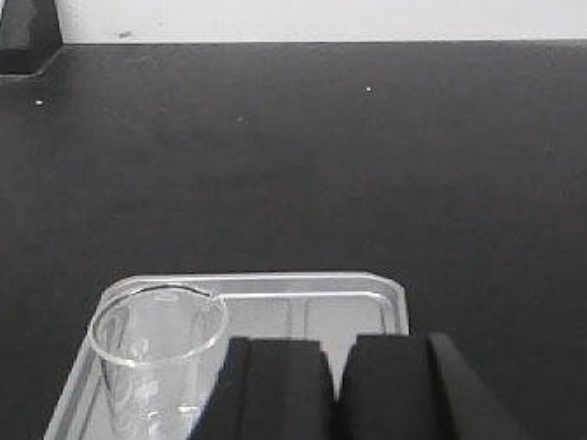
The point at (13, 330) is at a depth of 42.8cm.
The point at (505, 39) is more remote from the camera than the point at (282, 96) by 11.9cm.
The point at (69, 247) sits 49.5cm from the camera.
